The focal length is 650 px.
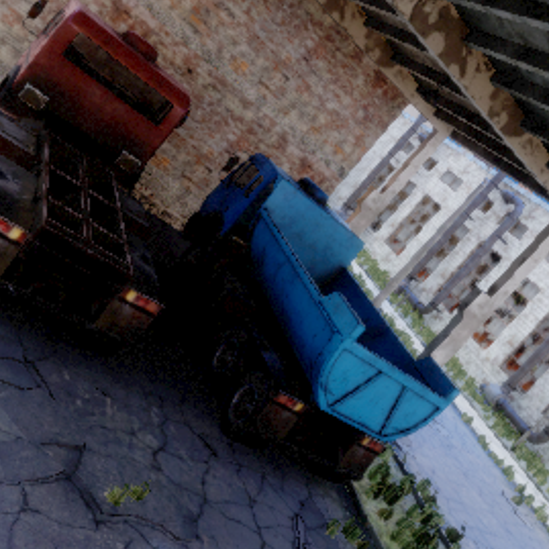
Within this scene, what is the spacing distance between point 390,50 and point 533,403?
22417mm

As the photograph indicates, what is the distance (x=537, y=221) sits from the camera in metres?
40.1

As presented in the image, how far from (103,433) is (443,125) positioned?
15034 millimetres

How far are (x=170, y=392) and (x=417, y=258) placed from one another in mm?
23699

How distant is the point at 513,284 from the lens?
1505 cm

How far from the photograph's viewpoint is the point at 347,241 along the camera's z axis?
16.4 m

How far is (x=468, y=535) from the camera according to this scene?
15690 mm

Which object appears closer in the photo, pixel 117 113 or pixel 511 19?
pixel 511 19

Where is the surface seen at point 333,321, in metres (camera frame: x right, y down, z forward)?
(1.07, 0.80, 10.90)

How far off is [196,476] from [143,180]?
11.6 metres

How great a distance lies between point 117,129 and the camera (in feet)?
50.5

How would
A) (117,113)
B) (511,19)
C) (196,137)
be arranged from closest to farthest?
(511,19), (117,113), (196,137)

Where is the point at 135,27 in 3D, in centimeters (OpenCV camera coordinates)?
(-325, -623, 1822)

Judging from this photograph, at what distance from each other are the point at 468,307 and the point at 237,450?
21.6ft

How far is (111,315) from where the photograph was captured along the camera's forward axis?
10.7m

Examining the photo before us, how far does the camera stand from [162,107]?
17.4m

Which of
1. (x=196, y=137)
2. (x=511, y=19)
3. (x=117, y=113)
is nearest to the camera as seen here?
(x=511, y=19)

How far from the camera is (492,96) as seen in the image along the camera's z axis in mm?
12703

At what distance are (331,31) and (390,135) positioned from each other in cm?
4197

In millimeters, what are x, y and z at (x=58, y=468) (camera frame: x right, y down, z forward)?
(-2456, 2346, 8405)

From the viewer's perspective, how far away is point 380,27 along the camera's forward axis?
17535 millimetres
